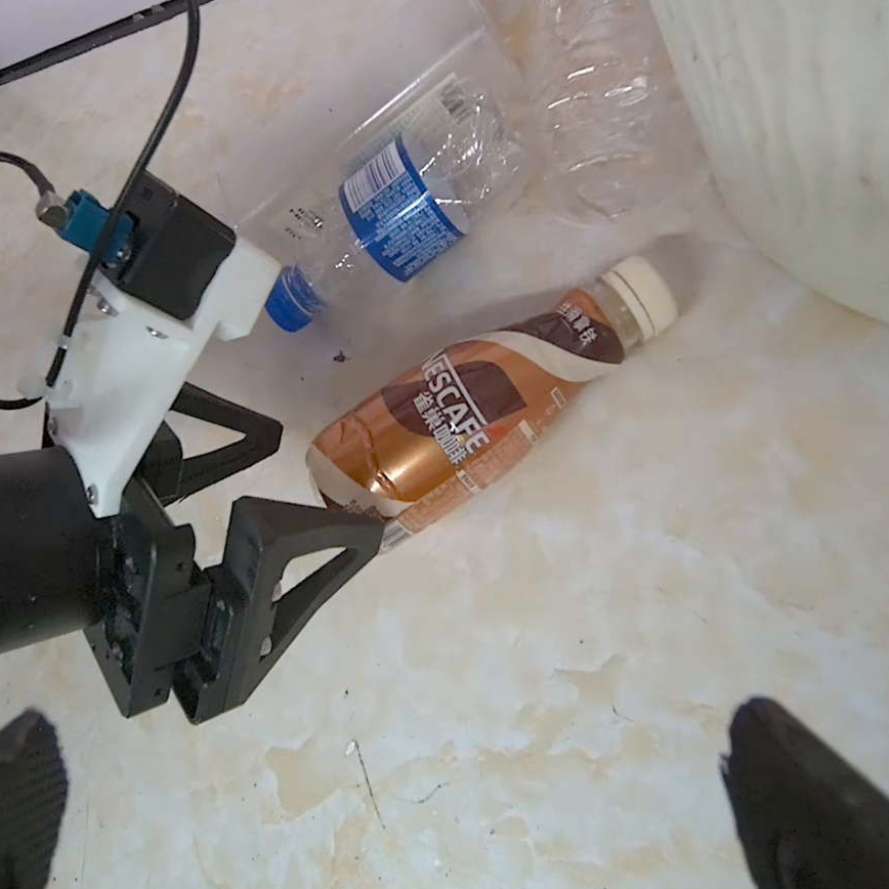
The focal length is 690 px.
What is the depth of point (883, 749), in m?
0.224
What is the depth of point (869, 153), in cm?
16.6
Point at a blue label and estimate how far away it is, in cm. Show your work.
Pixel: (396, 218)
Opposite edges: (363, 165), (428, 264)
Size in pixels = √((428 − 363)² + (264 − 165)²) = 118 px
Physical size ≈ 5.5 cm
Distance = focal length × physical size / size in pixels = 690 × 5.5 / 118 = 32.2 cm
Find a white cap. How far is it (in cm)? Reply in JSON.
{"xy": [636, 279], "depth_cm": 28.6}
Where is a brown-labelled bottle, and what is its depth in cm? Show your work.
Pixel: (458, 419)
Opposite edges: (463, 341), (531, 446)
Size in pixels = √((531 − 463)² + (446 − 341)²) = 125 px
Physical size ≈ 4.8 cm
Distance = focal length × physical size / size in pixels = 690 × 4.8 / 125 = 26.5 cm
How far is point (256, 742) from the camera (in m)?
0.340
